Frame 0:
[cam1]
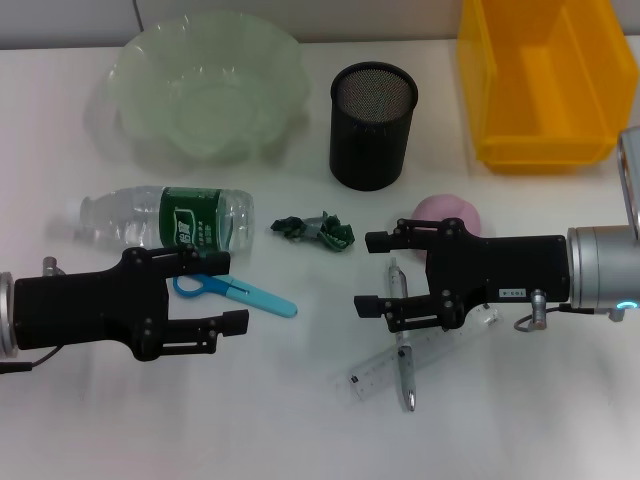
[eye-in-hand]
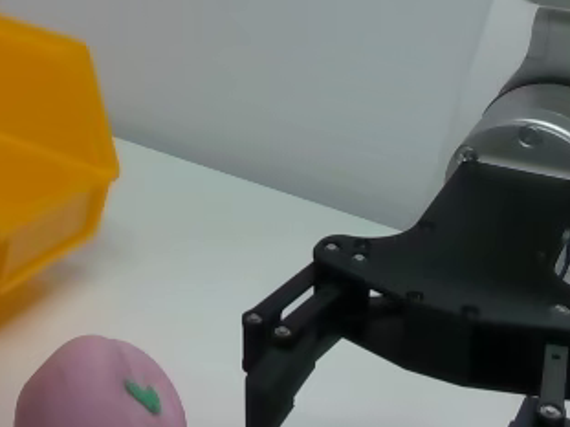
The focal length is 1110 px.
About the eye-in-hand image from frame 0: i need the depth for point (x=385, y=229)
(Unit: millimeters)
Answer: Approximately 839 mm
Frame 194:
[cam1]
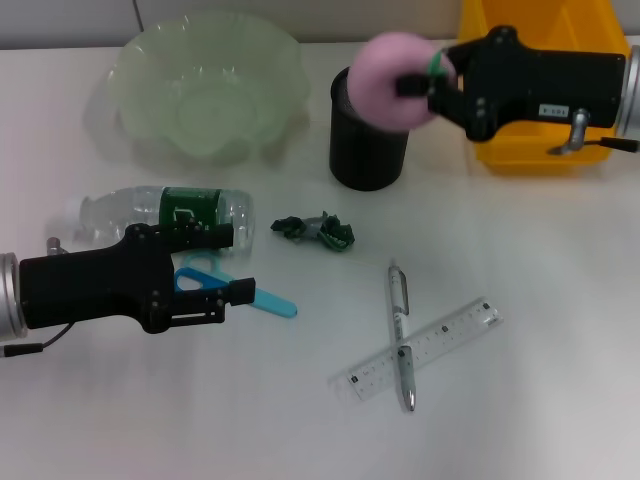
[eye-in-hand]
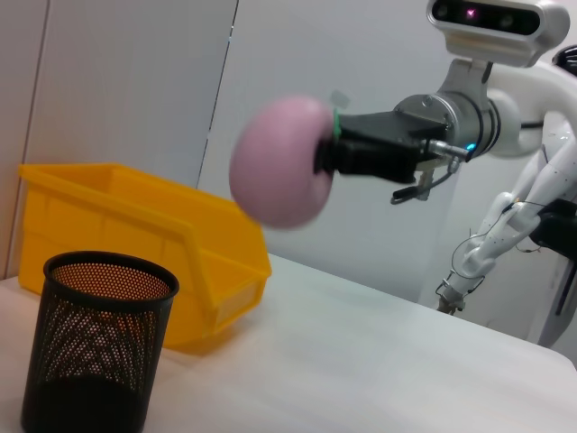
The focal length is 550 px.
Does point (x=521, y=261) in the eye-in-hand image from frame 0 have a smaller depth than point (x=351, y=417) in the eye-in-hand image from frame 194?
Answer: Yes
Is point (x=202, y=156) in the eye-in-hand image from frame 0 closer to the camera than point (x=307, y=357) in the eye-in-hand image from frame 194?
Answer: No
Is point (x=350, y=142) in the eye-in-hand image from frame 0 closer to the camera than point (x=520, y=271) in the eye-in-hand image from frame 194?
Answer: Yes
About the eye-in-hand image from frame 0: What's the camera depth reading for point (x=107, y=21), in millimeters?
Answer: Approximately 885 mm
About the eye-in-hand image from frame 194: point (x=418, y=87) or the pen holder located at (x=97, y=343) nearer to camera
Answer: The pen holder located at (x=97, y=343)
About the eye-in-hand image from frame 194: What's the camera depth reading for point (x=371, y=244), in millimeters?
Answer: Approximately 865 mm
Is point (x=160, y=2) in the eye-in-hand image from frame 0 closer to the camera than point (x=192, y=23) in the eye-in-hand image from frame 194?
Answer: No
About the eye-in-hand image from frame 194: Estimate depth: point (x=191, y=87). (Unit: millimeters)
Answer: Approximately 812 mm
